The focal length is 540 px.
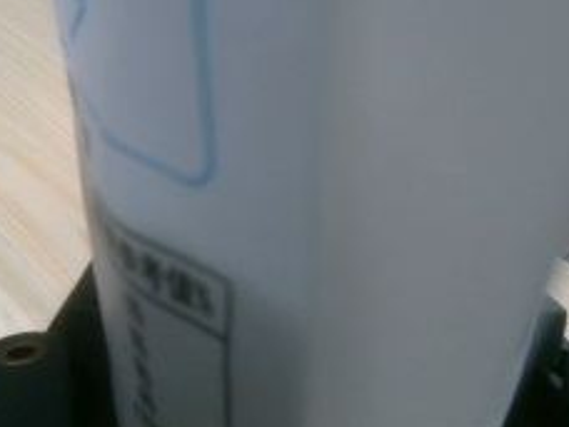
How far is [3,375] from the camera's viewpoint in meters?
0.063

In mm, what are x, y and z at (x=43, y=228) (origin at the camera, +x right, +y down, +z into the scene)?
(-114, 7, 247)

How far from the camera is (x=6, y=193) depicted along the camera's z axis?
254 millimetres

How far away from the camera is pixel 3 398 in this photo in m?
0.059

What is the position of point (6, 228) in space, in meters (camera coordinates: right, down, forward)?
(-0.127, 0.007, 0.237)

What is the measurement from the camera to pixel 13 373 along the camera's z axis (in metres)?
0.064

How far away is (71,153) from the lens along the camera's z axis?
30.1cm

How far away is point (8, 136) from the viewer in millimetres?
289

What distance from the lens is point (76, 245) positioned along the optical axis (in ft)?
0.813

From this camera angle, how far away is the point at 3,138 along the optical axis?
28.6 centimetres

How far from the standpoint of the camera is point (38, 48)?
1.239ft

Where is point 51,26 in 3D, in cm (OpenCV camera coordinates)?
(-18.4, -14.8, 41.3)
